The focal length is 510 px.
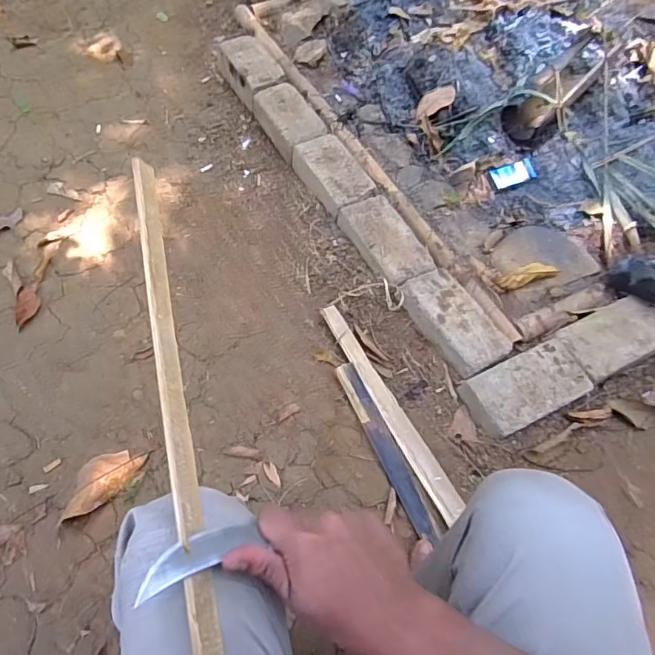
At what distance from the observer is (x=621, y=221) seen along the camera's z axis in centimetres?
120.9

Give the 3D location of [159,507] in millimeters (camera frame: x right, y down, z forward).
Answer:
(-140, 148, 400)

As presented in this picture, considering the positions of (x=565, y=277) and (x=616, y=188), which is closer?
(x=565, y=277)

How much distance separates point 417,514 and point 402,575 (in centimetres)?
47.9

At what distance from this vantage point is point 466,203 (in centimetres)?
124.0

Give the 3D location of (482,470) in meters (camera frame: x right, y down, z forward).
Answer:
(0.244, 0.233, 0.875)

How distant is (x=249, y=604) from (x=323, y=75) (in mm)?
1336

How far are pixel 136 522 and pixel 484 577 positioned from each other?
27.8 cm

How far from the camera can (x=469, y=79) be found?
4.445 ft

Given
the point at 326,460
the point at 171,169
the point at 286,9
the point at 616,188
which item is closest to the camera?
the point at 326,460

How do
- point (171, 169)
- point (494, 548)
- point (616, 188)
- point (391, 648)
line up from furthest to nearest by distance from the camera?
point (616, 188) → point (171, 169) → point (494, 548) → point (391, 648)

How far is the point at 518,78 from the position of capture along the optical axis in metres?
1.397

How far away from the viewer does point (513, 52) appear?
144.2 cm

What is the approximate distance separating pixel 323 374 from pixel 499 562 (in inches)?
22.10

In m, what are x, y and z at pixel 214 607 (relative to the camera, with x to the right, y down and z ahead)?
(-0.080, 0.193, 0.343)

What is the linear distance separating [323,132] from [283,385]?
2.049 feet

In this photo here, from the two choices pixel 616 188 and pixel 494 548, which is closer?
pixel 494 548

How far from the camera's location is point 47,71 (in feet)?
4.328

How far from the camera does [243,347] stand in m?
0.960

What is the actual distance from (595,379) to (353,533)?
729 mm

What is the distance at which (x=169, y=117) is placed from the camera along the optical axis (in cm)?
126.8

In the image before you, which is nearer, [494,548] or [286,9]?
[494,548]

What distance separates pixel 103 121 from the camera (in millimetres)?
1251
